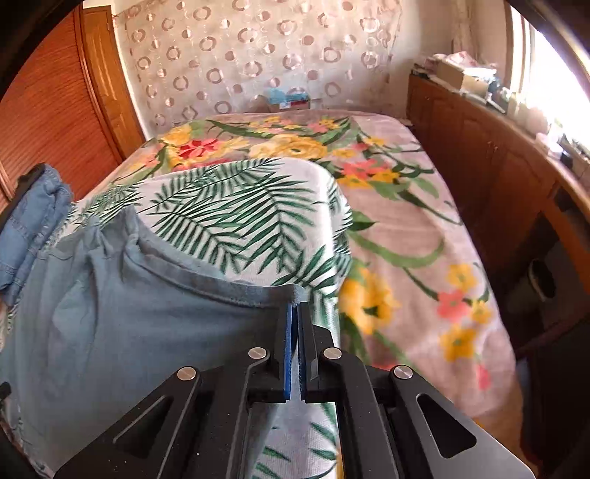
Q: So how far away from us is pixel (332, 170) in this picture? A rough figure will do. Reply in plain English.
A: I'd say 0.69 m.
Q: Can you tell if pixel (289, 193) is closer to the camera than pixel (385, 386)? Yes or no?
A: no
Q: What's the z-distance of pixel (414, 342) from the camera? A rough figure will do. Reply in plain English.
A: Around 0.34 m.
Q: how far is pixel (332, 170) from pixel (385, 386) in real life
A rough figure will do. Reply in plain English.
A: Straight line: 0.70 m.
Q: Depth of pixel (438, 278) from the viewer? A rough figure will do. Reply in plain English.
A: Looks like 0.42 m.
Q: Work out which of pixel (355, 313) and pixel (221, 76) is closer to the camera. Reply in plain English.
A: Pixel (355, 313) is closest.
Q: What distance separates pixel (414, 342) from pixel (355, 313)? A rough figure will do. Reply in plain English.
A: My estimate is 0.12 m.
